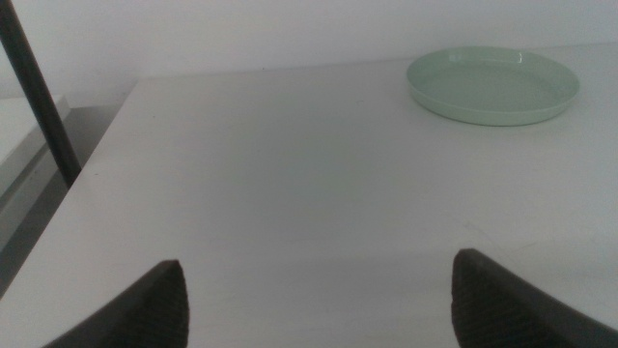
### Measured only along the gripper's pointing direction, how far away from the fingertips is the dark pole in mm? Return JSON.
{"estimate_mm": 264}

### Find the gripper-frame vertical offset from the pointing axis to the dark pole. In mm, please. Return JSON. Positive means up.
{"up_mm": 43}

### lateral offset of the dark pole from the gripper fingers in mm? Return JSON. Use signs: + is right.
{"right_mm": -238}

